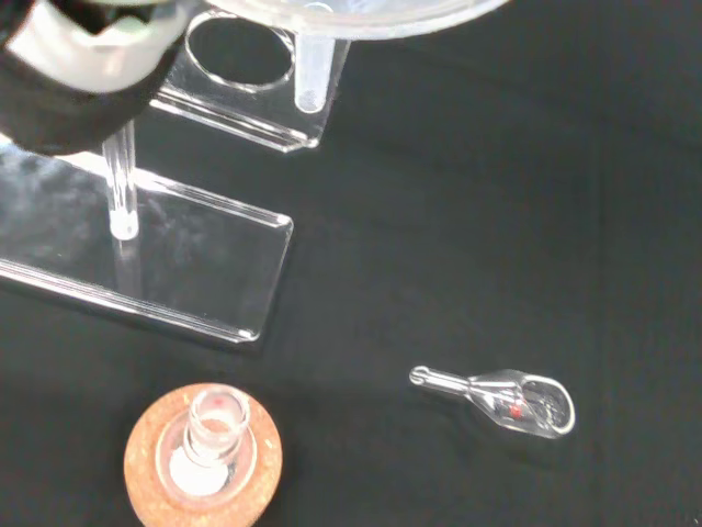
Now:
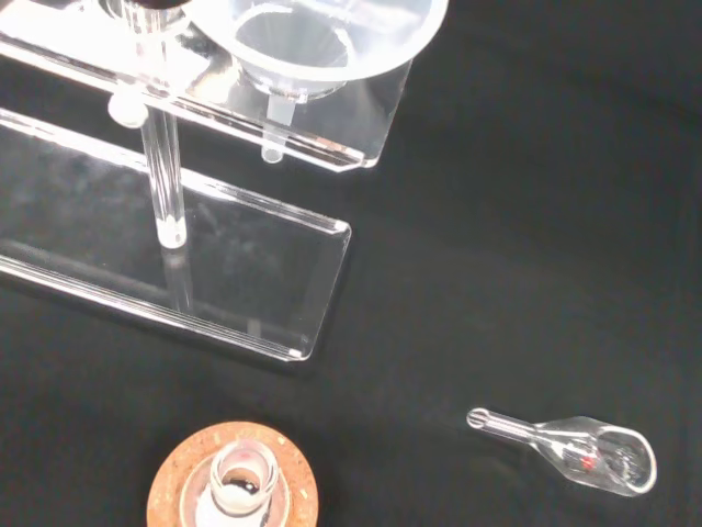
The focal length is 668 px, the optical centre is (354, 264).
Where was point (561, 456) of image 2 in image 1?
[492, 405]
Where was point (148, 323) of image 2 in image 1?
[103, 309]
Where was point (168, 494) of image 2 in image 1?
[143, 449]
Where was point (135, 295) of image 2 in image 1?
[88, 283]
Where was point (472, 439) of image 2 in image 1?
[413, 396]
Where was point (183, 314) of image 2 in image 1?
[137, 300]
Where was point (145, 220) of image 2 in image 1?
[97, 214]
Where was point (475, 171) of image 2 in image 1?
[400, 168]
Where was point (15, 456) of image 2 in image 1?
out of view
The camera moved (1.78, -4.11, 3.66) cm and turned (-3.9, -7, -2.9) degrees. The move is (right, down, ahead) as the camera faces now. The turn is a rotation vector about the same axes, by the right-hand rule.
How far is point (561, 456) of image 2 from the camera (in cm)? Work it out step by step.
Same point in image 1: (492, 405)
Lens distortion: small
Without the rotation = (492, 405) rotated by (3.9, 7, 2.9) degrees = (571, 371)
Parallax in y = 371 - 456 = -85 px
Pixels from centre = 371 - 264 = 107 px
Depth = (focal length * move down - pixels from centre * move ahead) / parallax = (668 * (-4.11) - 107 * 3.66) / (-85) = (-2745.48 - 391.62) / (-85) = -3137.1 / (-85) = 36.9 cm
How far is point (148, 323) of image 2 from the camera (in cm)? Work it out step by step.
Same point in image 1: (103, 309)
Lens distortion: small
Without the rotation = (103, 309) rotated by (3.9, 7, 2.9) degrees = (192, 252)
Parallax in y = 252 - 323 = -71 px
Pixels from centre = 252 - 264 = -12 px
Depth = (focal length * move down - pixels from centre * move ahead) / parallax = (668 * (-4.11) - (-12) * 3.66) / (-71) = (-2745.48 - (-43.92)) / (-71) = -2701.56 / (-71) = 38.1 cm
